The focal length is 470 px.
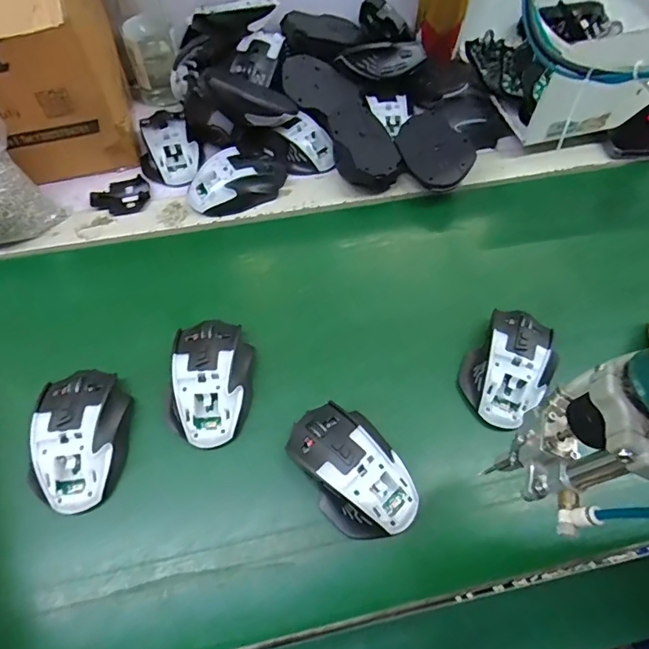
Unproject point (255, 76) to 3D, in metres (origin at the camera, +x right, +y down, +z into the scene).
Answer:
(-0.084, -0.301, 0.569)

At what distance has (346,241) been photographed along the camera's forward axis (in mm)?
689

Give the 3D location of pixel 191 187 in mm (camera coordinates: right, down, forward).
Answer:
(-152, -156, 535)

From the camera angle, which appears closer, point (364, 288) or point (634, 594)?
point (634, 594)

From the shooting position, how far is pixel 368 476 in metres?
0.364

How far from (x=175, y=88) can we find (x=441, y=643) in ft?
2.079

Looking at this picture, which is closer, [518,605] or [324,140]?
[518,605]

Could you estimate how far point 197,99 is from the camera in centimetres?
56.1

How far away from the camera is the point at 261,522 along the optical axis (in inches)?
14.77

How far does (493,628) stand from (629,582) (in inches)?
4.07

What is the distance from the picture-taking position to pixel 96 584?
352mm

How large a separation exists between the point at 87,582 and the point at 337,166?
0.473 m

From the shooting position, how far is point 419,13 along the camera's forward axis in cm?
60.6

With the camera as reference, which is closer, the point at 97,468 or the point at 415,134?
the point at 97,468

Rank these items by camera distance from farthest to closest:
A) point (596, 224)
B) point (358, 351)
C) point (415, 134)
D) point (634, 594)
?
1. point (358, 351)
2. point (596, 224)
3. point (415, 134)
4. point (634, 594)

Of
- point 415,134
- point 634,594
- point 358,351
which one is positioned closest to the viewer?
point 634,594

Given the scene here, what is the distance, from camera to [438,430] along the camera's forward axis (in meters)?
0.717

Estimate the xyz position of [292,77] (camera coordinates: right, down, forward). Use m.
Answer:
(-0.039, -0.307, 0.581)

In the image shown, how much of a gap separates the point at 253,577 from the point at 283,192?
0.404 meters

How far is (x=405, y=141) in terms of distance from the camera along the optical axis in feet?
1.806

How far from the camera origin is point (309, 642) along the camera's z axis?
1.084 feet

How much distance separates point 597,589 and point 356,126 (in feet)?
1.653

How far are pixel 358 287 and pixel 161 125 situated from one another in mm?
344
